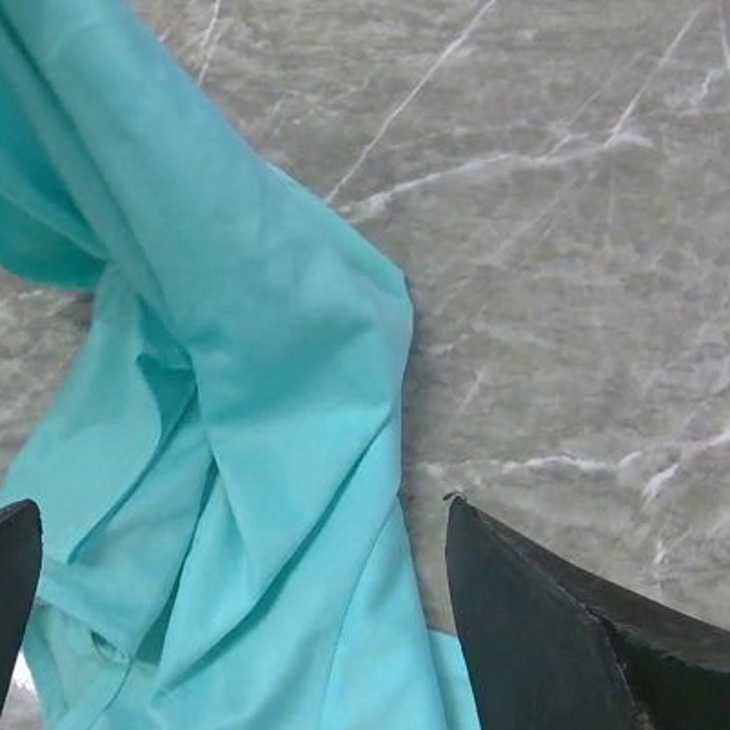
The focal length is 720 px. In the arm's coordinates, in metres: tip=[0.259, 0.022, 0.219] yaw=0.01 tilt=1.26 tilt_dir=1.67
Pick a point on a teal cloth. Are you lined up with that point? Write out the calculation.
Teal cloth: at (236, 661)
Spot straight below the gripper: (372, 624)
Error right in the image: about -0.064 m
Error up in the image: about -0.016 m
Image right, in the arm's axes = (cos(yaw), sin(yaw)) = (cos(0.01), sin(0.01)) = (1.000, 0.010)
Image up, in the arm's axes = (-sin(yaw), cos(yaw)) = (-0.010, 1.000)
Move = error right * image right + error up * image up = -0.064 * (1.000, 0.010) + (-0.016) * (-0.010, 1.000) = (-0.064, -0.017) m
Target = tip + move = (0.259, 0.022) + (-0.064, -0.017) = (0.195, 0.005) m
Distance to move = sqrt((-0.064)^2 + (-0.017)^2) = 0.066 m
Lined up (within 0.02 m)? 0.066 >= 0.02, so no
